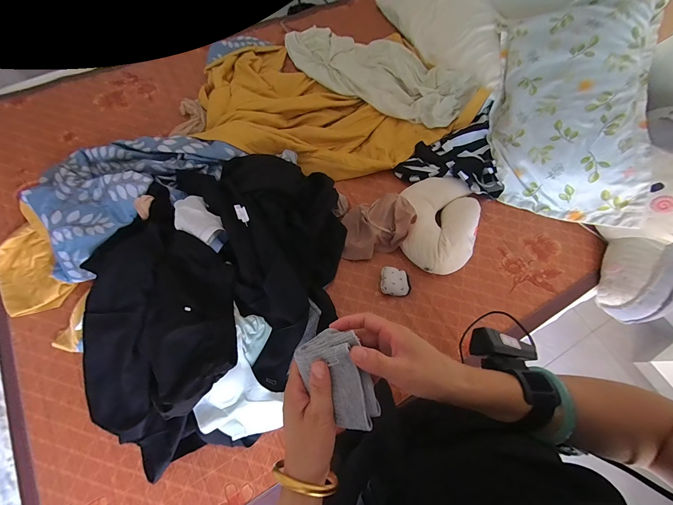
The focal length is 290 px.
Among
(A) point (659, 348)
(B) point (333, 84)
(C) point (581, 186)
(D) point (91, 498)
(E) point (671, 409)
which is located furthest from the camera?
(A) point (659, 348)

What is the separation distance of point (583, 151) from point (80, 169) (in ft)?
4.896

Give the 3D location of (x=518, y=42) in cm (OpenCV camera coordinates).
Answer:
(63.9, -73.3, 100.3)

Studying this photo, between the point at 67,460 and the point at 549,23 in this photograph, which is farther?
the point at 549,23

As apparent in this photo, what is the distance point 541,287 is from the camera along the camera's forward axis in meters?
0.840

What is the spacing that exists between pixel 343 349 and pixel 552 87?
116.2 cm

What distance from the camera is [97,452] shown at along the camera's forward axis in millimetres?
634

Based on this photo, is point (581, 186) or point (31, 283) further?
point (581, 186)

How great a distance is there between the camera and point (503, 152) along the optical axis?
0.965 metres

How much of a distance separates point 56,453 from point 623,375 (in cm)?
204.0

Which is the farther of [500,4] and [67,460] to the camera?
[500,4]

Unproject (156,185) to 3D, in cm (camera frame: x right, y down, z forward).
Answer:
(-47.5, -17.5, 75.3)

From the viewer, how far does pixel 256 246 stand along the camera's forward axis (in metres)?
0.693

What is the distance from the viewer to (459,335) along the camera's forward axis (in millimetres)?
772

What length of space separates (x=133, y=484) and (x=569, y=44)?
165.2 centimetres

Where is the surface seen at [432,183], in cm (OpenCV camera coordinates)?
(30.8, -21.9, 91.6)

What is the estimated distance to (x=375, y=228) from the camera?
0.817m

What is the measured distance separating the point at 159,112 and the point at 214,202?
1.875ft

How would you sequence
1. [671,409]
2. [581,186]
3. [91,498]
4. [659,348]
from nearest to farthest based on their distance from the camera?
[671,409] < [91,498] < [581,186] < [659,348]

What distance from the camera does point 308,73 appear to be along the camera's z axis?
1.082 m

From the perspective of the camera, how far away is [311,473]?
0.870 ft

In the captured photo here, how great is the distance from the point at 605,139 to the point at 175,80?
1.414 m

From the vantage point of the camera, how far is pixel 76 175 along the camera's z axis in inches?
33.16
